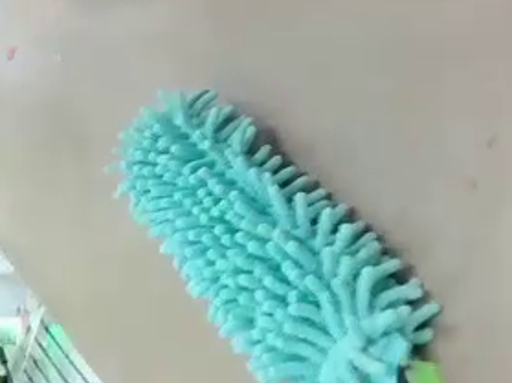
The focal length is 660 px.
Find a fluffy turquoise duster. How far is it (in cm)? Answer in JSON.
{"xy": [300, 284], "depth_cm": 36.6}
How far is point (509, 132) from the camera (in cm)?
30.6
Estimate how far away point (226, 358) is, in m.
0.446
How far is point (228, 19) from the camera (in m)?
0.516
